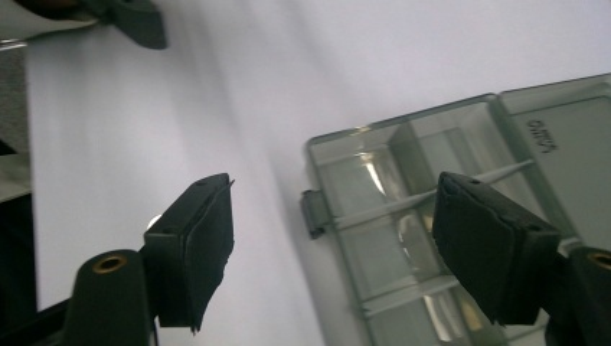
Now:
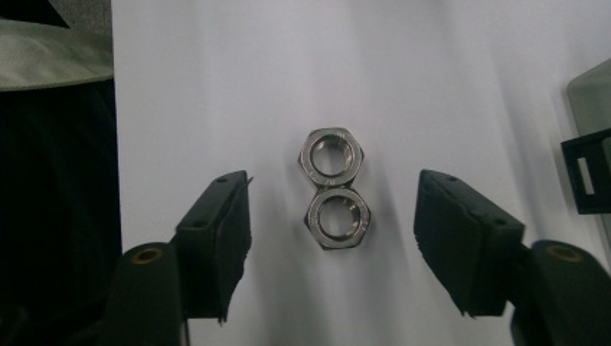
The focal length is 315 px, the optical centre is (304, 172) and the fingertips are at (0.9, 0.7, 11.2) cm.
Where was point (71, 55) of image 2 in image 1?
[7, 177]
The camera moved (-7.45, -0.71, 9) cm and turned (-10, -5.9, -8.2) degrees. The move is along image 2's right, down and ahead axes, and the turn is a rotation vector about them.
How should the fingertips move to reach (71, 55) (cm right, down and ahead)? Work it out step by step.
Match in image 1: (7, 177)
Lens distortion: small, but the parallax is too slight for a reliable depth
Estimated depth ≈ 22.3 cm
Right of the camera ≈ -16.8 cm
Down from the camera ≈ -8.4 cm
From the fingertips = (right, down, depth) - fingertips = (-16.8, -8.4, 22.3) - (0.9, 0.7, 11.2) = (-17.7, -9.1, 11.1) cm
Between the fingers? no
